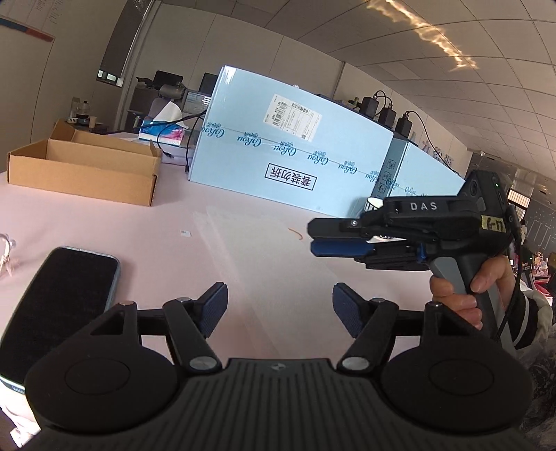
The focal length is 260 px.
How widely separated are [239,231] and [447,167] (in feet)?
2.595

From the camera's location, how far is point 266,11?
2.829 m

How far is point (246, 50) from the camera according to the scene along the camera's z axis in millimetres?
3552

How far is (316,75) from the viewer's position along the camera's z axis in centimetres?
400.1

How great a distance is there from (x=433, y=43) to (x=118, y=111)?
14.730ft

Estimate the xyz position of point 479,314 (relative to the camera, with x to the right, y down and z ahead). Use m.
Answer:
(0.171, 0.075, 0.163)

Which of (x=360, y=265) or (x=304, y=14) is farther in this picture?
(x=304, y=14)

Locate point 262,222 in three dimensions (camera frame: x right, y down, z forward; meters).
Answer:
(-0.029, -0.006, 0.474)

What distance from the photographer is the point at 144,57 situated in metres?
3.088

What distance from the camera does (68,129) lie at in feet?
1.450

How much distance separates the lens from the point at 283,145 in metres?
0.597

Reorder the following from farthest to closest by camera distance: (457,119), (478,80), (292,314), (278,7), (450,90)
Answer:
(457,119)
(450,90)
(278,7)
(478,80)
(292,314)

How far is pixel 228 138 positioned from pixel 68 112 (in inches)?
93.91

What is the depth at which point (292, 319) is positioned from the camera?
0.242 metres

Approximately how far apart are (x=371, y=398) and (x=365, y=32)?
3.830 m

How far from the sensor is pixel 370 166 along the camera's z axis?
0.671 meters

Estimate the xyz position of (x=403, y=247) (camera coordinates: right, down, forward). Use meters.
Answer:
(0.121, 0.020, 0.232)

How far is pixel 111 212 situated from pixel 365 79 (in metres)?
5.175

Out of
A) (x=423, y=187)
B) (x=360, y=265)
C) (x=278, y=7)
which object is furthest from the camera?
(x=278, y=7)

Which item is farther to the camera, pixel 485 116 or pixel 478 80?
pixel 485 116

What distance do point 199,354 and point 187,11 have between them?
479.3cm

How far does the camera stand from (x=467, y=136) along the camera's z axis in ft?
15.412

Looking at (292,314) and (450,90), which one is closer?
(292,314)
